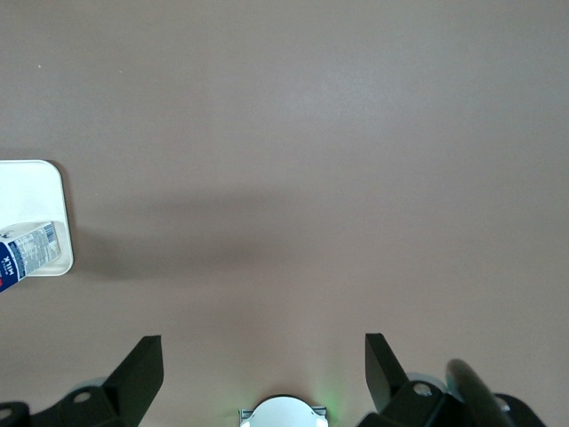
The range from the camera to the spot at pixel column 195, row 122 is 60cm.
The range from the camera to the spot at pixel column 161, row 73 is 58cm.
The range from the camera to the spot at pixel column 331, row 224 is 64cm.
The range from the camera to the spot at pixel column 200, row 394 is 73cm.
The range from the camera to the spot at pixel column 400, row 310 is 68cm.
